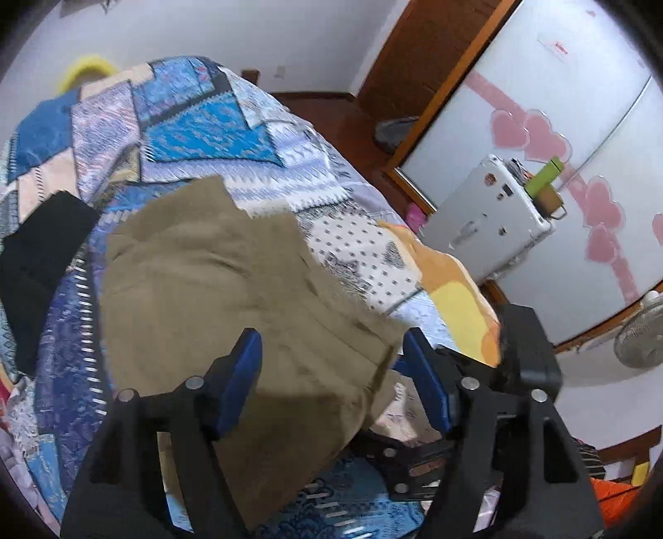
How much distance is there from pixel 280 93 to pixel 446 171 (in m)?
1.318

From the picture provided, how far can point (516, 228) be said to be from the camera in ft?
2.402

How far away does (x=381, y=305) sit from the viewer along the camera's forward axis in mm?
369

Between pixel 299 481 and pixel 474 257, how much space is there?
3.341 feet

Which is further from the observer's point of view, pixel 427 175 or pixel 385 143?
pixel 385 143

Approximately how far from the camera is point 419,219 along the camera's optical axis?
1331 millimetres

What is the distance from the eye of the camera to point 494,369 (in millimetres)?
145

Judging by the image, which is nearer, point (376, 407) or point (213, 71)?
point (376, 407)

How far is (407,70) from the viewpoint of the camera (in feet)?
5.013

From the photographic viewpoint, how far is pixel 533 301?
1.120 metres

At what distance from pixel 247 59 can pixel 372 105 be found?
1193 millimetres

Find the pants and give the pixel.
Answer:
(232, 290)

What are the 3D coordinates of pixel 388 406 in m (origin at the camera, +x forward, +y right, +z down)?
(0.197, 0.049, 0.123)

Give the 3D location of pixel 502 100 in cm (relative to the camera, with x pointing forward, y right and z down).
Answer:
(81.5, 80.6, -79.4)

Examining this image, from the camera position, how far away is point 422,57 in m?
1.382

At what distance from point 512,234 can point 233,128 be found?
0.925m

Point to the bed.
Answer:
[365,236]

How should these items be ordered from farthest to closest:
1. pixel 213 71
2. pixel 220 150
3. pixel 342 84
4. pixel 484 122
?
1. pixel 342 84
2. pixel 484 122
3. pixel 213 71
4. pixel 220 150

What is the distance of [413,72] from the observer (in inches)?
59.46
